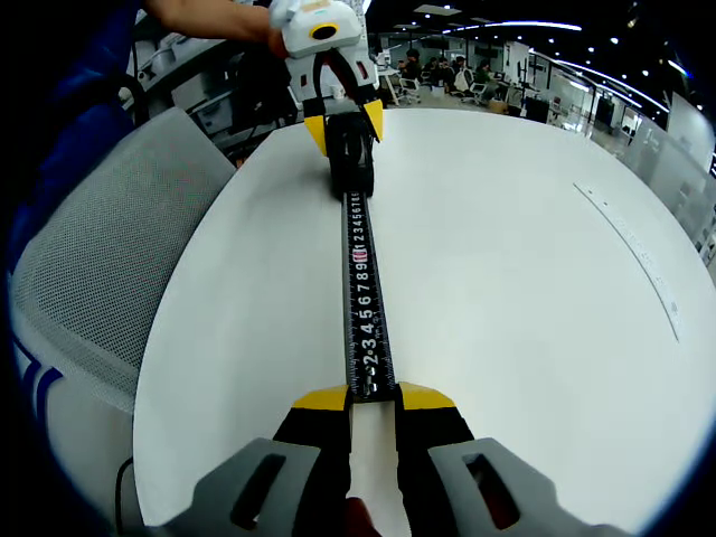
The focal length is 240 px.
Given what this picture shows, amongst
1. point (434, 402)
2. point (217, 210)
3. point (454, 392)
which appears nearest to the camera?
point (434, 402)

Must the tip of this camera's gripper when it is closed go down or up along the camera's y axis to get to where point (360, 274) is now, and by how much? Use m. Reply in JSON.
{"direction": "up", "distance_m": 0.061}

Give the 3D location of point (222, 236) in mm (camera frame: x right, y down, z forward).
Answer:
(-171, -44, 240)

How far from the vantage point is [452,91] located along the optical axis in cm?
402.1

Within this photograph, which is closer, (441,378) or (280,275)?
(441,378)

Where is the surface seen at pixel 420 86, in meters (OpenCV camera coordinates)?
(1.262, -4.525, 4.304)

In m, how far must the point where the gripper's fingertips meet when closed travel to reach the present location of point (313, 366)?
0.04

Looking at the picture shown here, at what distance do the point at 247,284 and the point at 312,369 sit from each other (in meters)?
0.10

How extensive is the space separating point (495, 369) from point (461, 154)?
12.53 inches

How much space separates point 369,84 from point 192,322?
29.2 centimetres

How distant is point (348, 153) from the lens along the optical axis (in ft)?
0.69

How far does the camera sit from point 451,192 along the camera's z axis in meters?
0.25

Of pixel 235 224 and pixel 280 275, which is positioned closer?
pixel 280 275

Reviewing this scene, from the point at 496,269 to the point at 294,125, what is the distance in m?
0.62

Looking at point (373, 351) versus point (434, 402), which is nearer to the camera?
point (434, 402)

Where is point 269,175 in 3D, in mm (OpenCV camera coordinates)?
(-155, -156, 327)

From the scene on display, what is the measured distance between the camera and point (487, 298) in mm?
159

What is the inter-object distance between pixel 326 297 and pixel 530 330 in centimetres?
15.4

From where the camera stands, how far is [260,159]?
38.6 centimetres

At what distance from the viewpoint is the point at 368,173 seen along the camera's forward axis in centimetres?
22.0

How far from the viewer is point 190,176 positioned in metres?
0.29

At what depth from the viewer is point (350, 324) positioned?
0.460ft

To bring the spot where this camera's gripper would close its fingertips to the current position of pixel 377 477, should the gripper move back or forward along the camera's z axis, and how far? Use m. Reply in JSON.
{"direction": "back", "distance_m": 0.031}

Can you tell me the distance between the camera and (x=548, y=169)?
294 millimetres

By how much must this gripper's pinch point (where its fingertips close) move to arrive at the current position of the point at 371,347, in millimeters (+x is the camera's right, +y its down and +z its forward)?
(-2, -21, 4)

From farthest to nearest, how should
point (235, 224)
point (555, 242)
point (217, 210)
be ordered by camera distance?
1. point (217, 210)
2. point (235, 224)
3. point (555, 242)
